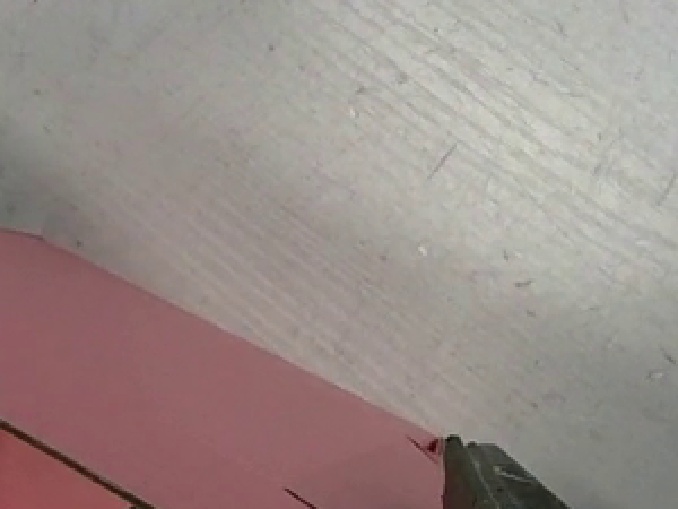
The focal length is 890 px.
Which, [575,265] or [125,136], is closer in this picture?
[575,265]

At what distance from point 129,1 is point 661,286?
15.8cm

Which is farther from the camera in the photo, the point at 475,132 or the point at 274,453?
the point at 475,132

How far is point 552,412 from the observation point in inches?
8.16

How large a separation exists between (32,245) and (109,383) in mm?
103

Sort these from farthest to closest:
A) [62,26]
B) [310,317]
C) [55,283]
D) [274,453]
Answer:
[62,26] > [310,317] > [55,283] > [274,453]

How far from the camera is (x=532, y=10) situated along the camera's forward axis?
0.707ft

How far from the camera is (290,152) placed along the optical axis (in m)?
0.231

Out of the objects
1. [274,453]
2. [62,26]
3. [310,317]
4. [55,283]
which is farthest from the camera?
[62,26]

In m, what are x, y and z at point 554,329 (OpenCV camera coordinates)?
(0.051, 0.018, 0.209)

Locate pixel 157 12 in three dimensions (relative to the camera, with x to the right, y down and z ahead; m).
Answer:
(-0.049, -0.065, 0.246)

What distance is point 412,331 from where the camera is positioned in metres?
0.219

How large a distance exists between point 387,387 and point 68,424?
11.7cm

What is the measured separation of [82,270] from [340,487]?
115mm

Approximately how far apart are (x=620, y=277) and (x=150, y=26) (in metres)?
0.140

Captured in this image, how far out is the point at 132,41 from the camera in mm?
247

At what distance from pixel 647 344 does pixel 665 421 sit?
18 mm

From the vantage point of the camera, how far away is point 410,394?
21.8 centimetres

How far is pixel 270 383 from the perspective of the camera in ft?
0.663

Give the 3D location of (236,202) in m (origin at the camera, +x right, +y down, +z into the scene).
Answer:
(-0.027, -0.013, 0.235)

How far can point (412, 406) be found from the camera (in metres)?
0.217

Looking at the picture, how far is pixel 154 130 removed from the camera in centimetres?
24.3
